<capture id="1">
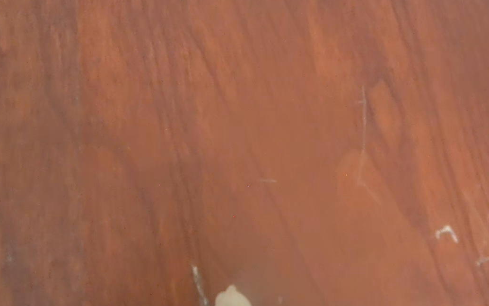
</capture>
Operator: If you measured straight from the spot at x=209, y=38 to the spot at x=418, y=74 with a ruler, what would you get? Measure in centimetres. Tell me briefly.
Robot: 9.2 centimeters or so.
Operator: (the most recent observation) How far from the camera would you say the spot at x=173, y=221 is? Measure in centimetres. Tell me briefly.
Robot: I'd estimate 10.6 centimeters.
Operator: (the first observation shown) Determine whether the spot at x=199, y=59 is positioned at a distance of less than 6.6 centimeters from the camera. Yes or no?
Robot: no
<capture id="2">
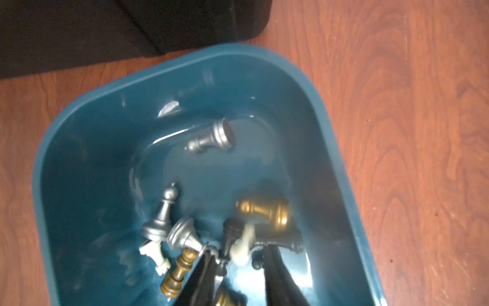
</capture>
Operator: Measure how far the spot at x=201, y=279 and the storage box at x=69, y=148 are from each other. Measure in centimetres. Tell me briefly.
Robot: ~11.2 centimeters
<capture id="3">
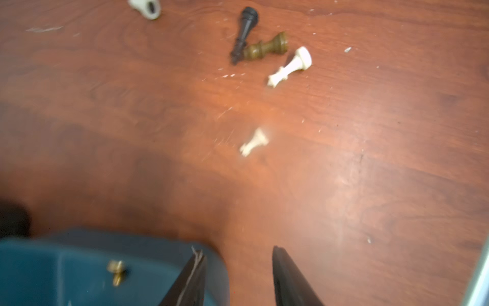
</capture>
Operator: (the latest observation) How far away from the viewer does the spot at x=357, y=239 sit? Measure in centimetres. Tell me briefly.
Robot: Around 17.0 centimeters.
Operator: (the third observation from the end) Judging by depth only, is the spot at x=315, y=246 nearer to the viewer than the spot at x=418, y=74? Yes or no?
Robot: yes
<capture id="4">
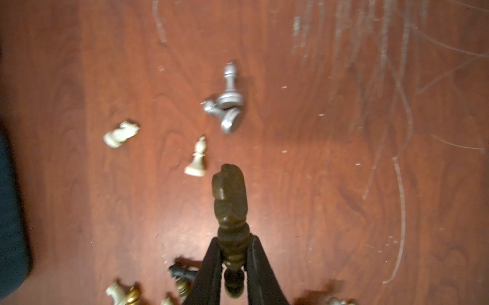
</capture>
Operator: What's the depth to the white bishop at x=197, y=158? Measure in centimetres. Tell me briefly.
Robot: It's roughly 17.7 centimeters from the lens.
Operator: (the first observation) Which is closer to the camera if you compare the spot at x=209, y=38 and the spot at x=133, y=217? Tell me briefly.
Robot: Going with the spot at x=133, y=217.
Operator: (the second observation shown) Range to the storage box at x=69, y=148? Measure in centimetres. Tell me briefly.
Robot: Somewhere near 10.6 centimeters.
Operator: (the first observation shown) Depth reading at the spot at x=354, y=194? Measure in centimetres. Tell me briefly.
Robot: About 12.2 centimeters from the camera.
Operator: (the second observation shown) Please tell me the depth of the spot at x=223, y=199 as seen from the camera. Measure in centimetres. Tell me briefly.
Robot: Looks like 15.0 centimeters.
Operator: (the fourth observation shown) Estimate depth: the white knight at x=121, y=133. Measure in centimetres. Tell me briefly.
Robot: Roughly 19.3 centimeters.
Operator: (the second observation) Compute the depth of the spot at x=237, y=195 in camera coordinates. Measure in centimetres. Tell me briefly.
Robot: Approximately 14.9 centimeters.
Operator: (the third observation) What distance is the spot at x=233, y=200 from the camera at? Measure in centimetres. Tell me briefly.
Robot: Around 18.9 centimeters.
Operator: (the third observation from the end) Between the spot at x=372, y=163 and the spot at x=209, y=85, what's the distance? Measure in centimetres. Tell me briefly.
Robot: 14.5 centimeters
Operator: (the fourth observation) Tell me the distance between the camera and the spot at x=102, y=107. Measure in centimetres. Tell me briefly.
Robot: Somewhere near 19.7 centimeters.
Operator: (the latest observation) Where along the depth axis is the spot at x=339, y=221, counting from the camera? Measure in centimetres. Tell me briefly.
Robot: Depth: 16.8 centimeters.
